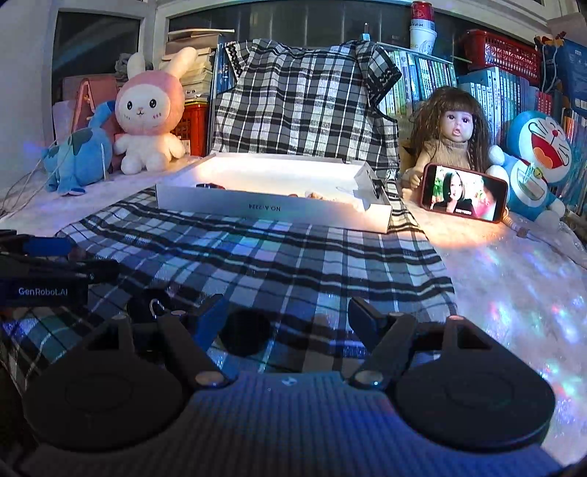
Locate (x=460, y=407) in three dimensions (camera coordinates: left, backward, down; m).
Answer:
(-0.035, -0.040, 0.036)

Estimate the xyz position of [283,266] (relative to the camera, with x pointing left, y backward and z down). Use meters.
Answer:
(0.006, -0.241, 0.029)

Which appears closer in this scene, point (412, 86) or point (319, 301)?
point (319, 301)

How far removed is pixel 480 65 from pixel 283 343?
715mm

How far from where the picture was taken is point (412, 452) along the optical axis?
3.2 centimetres

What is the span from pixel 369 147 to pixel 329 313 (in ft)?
1.357

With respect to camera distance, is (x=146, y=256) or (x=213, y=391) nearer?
(x=213, y=391)

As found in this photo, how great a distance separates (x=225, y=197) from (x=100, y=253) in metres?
0.160

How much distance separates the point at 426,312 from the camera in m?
0.180

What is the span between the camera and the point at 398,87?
536 millimetres

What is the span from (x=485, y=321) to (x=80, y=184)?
2.169ft

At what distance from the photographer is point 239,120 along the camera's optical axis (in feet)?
1.779

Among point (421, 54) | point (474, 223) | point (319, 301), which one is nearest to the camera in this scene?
point (319, 301)

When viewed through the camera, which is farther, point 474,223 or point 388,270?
point 474,223

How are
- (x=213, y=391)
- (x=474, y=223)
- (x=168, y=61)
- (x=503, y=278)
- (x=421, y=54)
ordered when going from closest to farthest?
(x=213, y=391) → (x=503, y=278) → (x=474, y=223) → (x=421, y=54) → (x=168, y=61)

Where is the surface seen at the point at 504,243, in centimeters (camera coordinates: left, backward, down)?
(-30.8, -30.5, 1.5)

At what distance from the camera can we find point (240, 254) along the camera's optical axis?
0.827 feet

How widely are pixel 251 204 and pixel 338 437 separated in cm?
29.4

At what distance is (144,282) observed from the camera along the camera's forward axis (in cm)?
20.6

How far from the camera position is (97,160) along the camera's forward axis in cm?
44.0

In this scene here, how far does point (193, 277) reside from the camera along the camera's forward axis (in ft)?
0.702

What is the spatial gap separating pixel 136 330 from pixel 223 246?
18.8 cm

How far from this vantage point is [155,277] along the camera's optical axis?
0.211m
